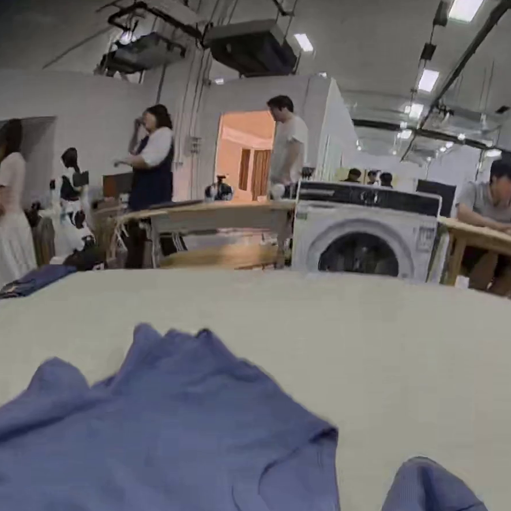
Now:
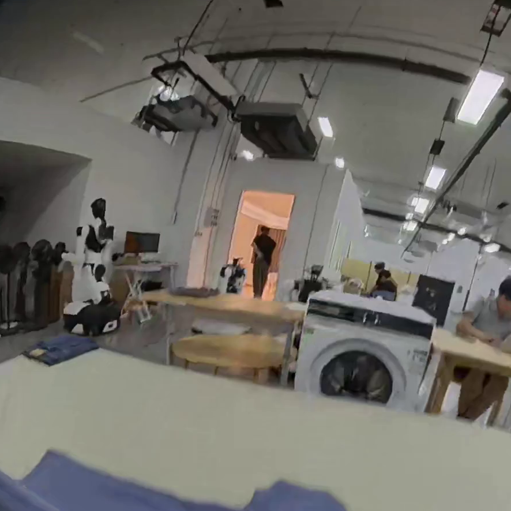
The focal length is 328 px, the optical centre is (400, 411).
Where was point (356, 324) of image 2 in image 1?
[353, 205]
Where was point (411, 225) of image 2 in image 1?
[406, 134]
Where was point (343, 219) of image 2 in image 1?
[332, 131]
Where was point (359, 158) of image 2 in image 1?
[343, 71]
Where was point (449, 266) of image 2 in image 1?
[449, 172]
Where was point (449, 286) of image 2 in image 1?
[450, 190]
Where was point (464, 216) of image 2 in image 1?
[462, 120]
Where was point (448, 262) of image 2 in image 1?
[448, 168]
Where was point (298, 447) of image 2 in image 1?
[291, 309]
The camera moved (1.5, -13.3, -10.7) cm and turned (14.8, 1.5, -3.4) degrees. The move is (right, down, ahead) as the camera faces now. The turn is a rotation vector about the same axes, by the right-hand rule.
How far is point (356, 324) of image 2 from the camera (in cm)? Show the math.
Match in image 1: (353, 205)
Lens distortion: too large to triangulate
Depth ≈ 140.0 cm
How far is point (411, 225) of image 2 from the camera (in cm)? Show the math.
Match in image 1: (406, 134)
Lens distortion: too large to triangulate
Depth ≈ 761.0 cm
